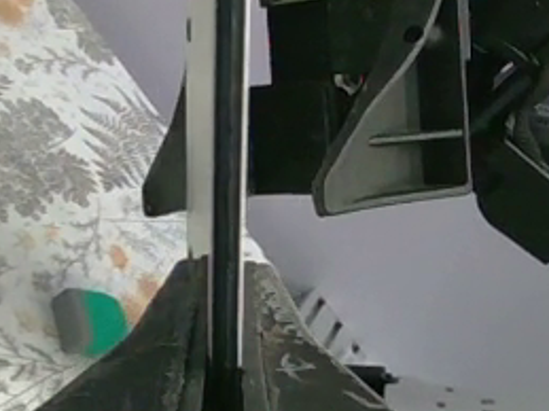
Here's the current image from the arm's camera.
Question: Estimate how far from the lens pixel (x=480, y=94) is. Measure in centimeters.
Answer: About 44.0 centimeters from the camera.

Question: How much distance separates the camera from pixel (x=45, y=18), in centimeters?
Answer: Somewhere near 83.8 centimeters.

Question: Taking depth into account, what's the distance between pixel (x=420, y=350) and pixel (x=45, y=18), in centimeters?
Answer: approx 49.8 centimeters

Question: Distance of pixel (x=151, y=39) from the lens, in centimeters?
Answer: The depth is 91.8 centimeters.

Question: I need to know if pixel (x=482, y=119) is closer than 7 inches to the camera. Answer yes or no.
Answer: no

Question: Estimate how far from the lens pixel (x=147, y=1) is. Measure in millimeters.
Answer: 907 millimeters, roughly.

